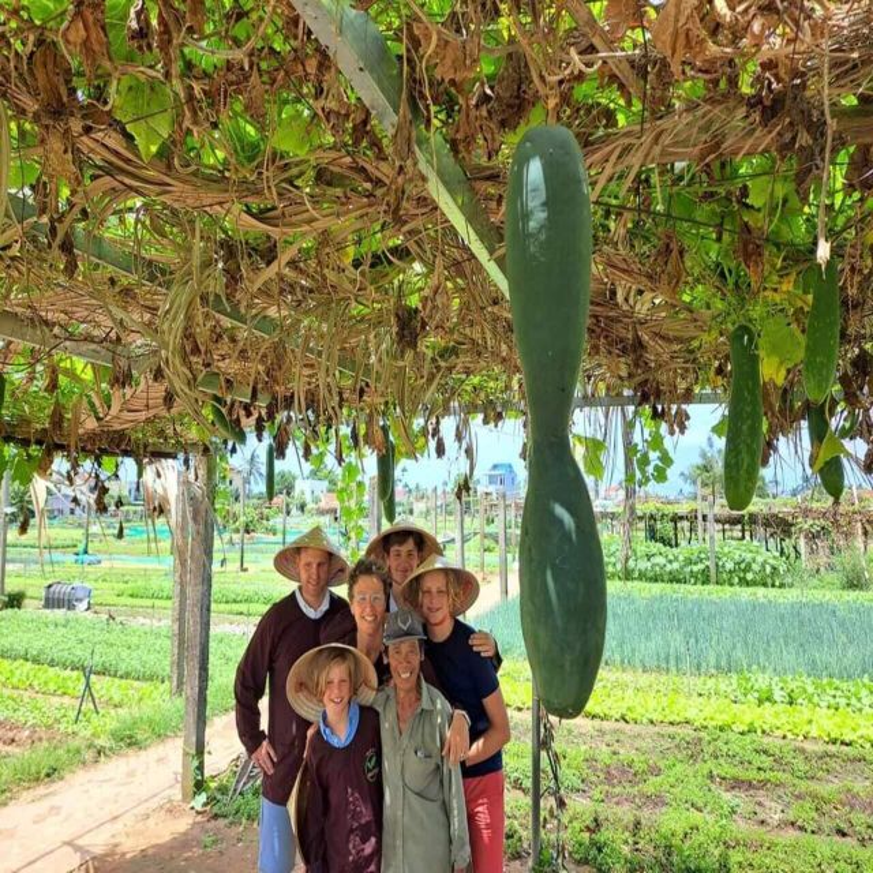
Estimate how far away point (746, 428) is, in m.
1.471
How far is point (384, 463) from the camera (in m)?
3.613
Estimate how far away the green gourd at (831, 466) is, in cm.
188.4
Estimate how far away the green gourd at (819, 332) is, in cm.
134.4
